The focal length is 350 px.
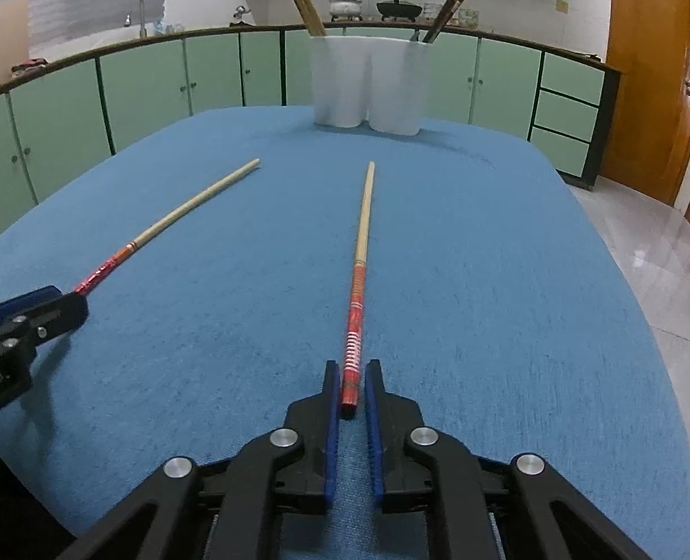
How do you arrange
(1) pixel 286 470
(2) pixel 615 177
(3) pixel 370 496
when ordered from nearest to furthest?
(1) pixel 286 470, (3) pixel 370 496, (2) pixel 615 177

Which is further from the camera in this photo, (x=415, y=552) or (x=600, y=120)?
(x=600, y=120)

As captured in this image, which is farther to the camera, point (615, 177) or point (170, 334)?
point (615, 177)

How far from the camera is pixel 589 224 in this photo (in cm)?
24.4

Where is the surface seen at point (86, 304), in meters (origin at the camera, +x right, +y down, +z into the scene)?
(-0.145, 0.013, 0.153)

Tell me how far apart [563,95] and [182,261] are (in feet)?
6.780

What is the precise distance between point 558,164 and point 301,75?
1768mm

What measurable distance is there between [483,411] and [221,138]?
420 millimetres

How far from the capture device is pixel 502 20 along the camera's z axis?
1.679 metres

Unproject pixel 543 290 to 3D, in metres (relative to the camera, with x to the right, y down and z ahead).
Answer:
(0.114, 0.006, 0.174)

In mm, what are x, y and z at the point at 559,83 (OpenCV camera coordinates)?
(1175, -1090, 1397)

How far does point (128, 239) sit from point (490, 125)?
2.039 meters

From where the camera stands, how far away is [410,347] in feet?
0.474

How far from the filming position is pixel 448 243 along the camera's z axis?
0.684 ft

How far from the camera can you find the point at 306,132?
398 mm

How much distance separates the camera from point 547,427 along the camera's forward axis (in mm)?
110

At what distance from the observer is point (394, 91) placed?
1.209 ft

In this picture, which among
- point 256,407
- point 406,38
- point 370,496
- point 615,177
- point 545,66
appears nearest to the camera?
point 370,496

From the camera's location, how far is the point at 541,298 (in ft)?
0.555

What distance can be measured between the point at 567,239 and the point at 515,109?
1.867 m

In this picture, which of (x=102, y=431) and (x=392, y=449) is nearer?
(x=392, y=449)

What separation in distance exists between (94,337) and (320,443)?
13.7 cm

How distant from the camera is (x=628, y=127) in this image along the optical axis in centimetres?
165.5
